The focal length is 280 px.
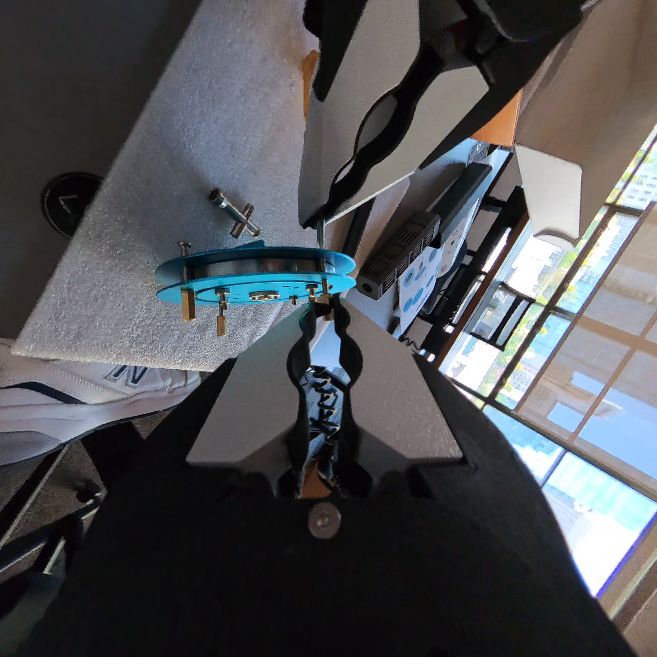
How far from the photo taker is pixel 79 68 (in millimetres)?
118

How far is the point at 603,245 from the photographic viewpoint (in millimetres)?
2921

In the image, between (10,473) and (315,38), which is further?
(10,473)

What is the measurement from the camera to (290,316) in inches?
4.69

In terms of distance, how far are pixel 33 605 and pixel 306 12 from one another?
101.2 cm

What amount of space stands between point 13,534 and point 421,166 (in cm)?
152.2

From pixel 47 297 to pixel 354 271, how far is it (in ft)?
0.999

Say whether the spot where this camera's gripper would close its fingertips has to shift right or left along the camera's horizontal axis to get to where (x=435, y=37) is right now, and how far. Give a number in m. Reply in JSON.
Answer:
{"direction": "right", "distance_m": 0.047}

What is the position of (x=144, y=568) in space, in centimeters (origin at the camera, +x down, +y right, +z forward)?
(3.9, -3.0, 4.5)

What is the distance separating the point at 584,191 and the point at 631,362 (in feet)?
10.854

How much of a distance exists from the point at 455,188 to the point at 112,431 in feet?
2.806

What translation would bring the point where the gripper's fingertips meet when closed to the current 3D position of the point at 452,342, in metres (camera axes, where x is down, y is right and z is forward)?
(0.079, 0.604, 1.182)

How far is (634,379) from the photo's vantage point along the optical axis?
2608 mm

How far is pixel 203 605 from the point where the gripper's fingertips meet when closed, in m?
0.126

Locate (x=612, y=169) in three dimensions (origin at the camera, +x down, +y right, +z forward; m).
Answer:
(-0.302, 0.539, 0.524)

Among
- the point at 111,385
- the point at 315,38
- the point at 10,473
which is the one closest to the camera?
the point at 315,38

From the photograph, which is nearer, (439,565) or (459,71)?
(439,565)

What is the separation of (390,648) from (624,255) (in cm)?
414.1

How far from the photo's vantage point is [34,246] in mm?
134

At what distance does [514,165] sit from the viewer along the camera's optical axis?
3280mm

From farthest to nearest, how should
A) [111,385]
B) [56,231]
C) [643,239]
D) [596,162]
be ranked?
1. [643,239]
2. [596,162]
3. [111,385]
4. [56,231]

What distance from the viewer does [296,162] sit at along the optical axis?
0.223 meters

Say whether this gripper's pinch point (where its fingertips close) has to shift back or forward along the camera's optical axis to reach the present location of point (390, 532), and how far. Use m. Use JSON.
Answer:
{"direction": "back", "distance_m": 0.105}

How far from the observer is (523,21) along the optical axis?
0.098 m

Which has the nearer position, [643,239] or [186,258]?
[186,258]

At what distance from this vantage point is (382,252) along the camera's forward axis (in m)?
0.407

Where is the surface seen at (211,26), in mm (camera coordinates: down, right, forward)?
(-157, -61, 143)
